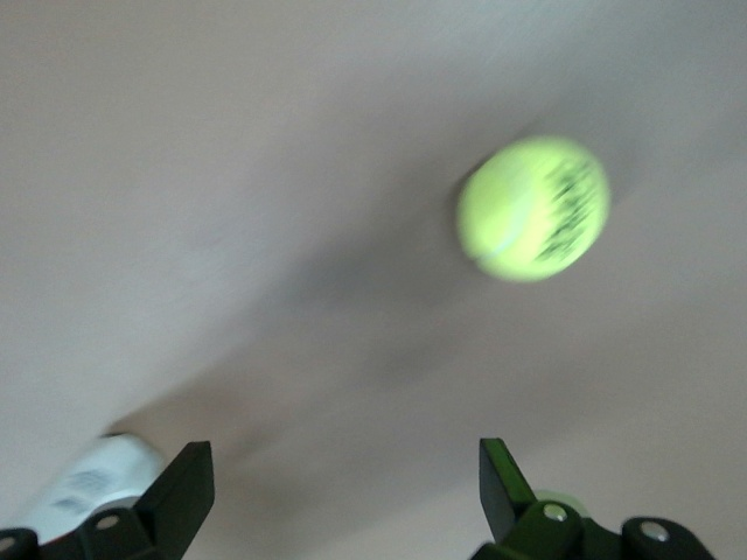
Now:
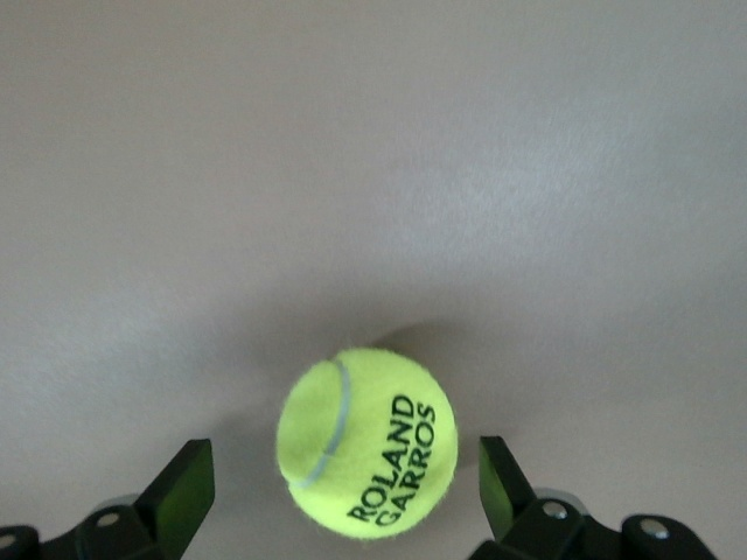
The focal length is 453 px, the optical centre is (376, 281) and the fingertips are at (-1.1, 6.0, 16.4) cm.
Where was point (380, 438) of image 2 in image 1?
[558, 194]
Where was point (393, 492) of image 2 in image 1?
[576, 227]
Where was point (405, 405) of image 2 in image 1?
[570, 165]
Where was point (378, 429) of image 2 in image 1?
[555, 189]
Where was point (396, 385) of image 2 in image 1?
[557, 155]
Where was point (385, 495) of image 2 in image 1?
[572, 227]
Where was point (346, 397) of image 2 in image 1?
[517, 183]
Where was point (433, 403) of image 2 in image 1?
[587, 160]
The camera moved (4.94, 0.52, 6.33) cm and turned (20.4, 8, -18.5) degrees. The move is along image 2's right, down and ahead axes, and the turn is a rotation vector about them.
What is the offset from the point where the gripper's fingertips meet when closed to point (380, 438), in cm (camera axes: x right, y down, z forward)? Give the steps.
Same point in image 1: (558, 194)
Lens distortion: small
Without the rotation = (558, 194) rotated by (-20.4, -8, 18.5) degrees = (483, 406)
Disparity in x = 483 - 380 = 103 px
Pixels from centre = 483 - 376 = 107 px
Depth = (focal length * move right - pixels from centre * move ahead) / disparity = (453 * 4.94 - 107 * 6.33) / 103 = (2237.82 - 677.31) / 103 = 1560.51 / 103 = 15.2 cm
Right of the camera = (x - centre x) * depth / focal length = (380 - 376) * 15.2 / 453 = 0.1 cm
Down from the camera = (y - centre y) * depth / focal length = (438 - 281) * 15.2 / 453 = 5.3 cm
Offset = (right, down, depth) - fingertips = (0.1, 5.3, 15.2) - (-1.1, 6.0, 16.4) = (1.2, -0.7, -1.2) cm
Between the fingers? yes
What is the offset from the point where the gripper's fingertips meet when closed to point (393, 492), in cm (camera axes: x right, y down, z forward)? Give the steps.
Same point in image 1: (576, 227)
Lens distortion: small
Without the rotation = (576, 227) rotated by (-20.4, -8, 18.5) degrees = (492, 444)
Disparity in x = 492 - 393 = 99 px
Pixels from centre = 492 - 376 = 116 px
Depth = (focal length * move right - pixels from centre * move ahead) / disparity = (453 * 4.94 - 116 * 6.33) / 99 = (2237.82 - 734.28) / 99 = 1503.54 / 99 = 15.2 cm
Right of the camera = (x - centre x) * depth / focal length = (393 - 376) * 15.2 / 453 = 0.6 cm
Down from the camera = (y - centre y) * depth / focal length = (492 - 281) * 15.2 / 453 = 7.1 cm
Offset = (right, down, depth) - fingertips = (0.6, 7.1, 15.2) - (-1.1, 6.0, 16.4) = (1.7, 1.1, -1.2) cm
Between the fingers? maybe
